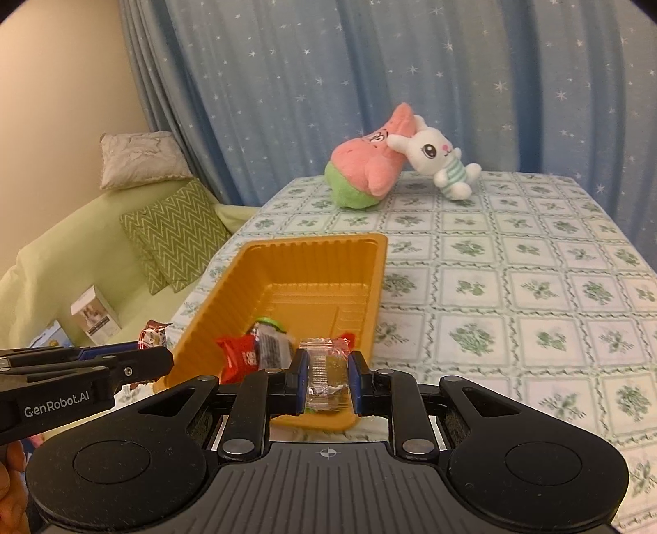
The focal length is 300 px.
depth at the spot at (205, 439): 68 millimeters
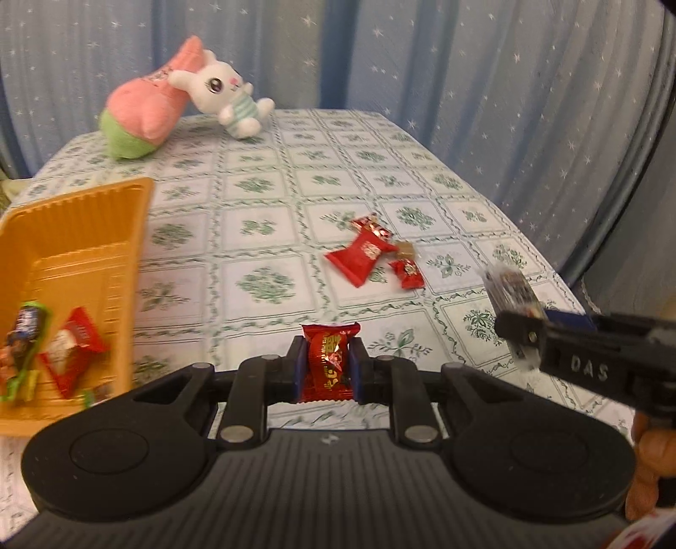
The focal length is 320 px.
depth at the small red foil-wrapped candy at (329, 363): 128 millimeters
